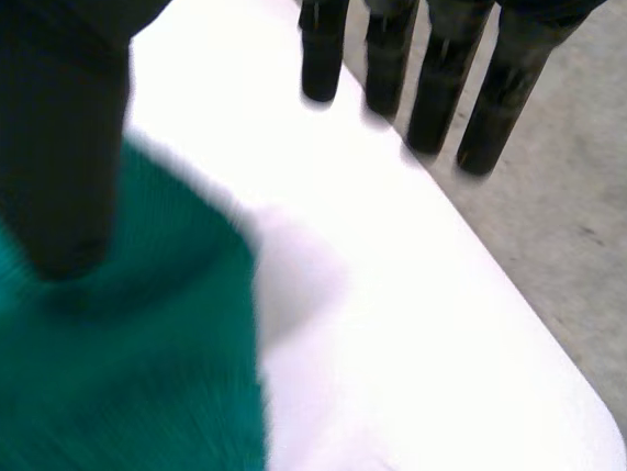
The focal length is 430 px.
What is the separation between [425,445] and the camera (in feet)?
0.978

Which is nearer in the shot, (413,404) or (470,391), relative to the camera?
(413,404)

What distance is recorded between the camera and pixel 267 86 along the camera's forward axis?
0.429 metres

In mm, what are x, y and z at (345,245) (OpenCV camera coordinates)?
(27, 8, 369)

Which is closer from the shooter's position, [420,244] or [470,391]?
[470,391]

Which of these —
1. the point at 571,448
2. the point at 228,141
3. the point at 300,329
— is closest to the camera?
the point at 300,329

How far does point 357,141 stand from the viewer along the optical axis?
494mm

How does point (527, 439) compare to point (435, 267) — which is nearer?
point (527, 439)

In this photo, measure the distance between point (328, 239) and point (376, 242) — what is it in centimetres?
6.4

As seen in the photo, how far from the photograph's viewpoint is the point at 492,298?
0.498 meters

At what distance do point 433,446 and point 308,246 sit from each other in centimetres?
16.9

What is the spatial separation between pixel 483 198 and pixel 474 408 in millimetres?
288

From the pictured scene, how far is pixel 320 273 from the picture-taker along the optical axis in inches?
12.87

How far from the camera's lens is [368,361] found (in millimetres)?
309

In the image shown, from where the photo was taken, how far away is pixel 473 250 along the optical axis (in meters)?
0.538

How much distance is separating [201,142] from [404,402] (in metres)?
0.241

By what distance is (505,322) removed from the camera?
0.486 m

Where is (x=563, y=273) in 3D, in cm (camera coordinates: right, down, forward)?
(30.6, 4.7, 52.8)

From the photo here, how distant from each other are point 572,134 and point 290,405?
43.7cm

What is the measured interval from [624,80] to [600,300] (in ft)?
0.812

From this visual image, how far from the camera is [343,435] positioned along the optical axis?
26.0cm

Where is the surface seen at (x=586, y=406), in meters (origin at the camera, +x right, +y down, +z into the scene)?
(0.320, 0.201, 0.503)

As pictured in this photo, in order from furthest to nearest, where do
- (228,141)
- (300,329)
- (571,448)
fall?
(571,448), (228,141), (300,329)
